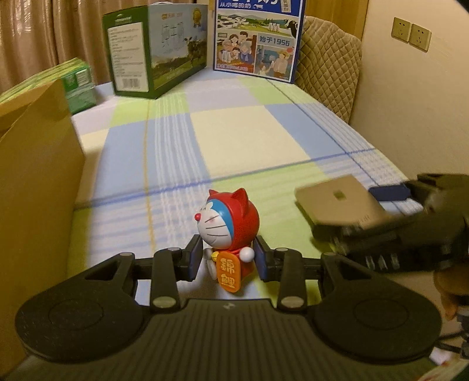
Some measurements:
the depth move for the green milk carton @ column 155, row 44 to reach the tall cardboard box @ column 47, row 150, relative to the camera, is closer
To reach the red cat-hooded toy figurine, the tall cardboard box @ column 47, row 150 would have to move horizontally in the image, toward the right.
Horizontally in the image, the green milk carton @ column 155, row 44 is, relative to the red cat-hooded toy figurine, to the left.
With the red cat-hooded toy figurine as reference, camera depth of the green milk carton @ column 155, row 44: farther.
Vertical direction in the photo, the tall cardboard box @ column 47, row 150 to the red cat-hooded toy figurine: down.
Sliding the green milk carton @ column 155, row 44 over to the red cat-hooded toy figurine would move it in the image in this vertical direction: down.
